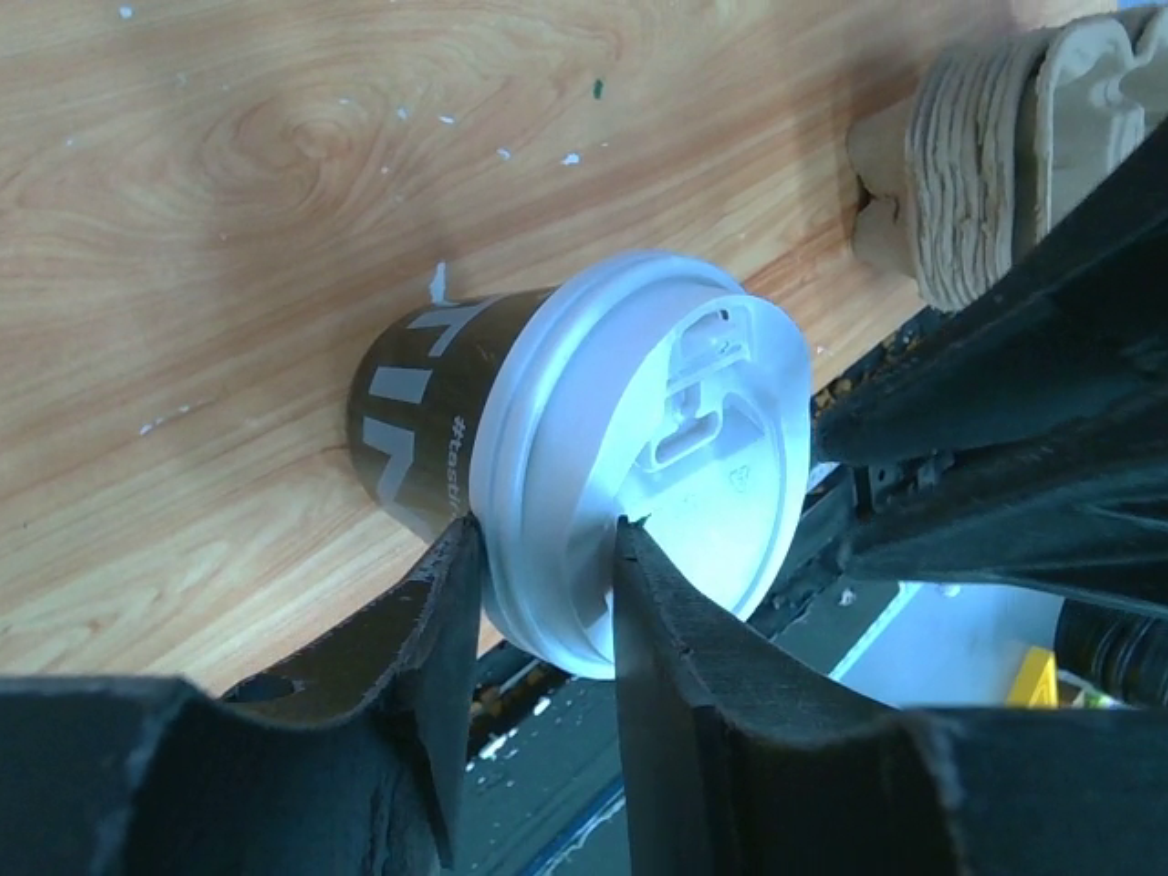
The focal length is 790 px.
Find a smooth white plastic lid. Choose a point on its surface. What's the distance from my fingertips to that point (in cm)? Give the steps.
Where the fingertips would meet: pixel (546, 538), depth ~ 14.9 cm
Smooth white plastic lid: pixel (645, 418), depth ~ 13.8 cm
Ahead = object depth - fingertip depth = 13.8 - 14.9 = -1.1 cm
Right of the fingertips ~ 1.7 cm
Down from the fingertips ~ -2.2 cm
Distance = sqrt(ahead**2 + right**2 + down**2) = sqrt((-1.1)**2 + 1.7**2 + (-2.2)**2) = 3.0 cm
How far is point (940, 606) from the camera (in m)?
0.490
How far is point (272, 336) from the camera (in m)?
0.203
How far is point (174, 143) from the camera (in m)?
0.181
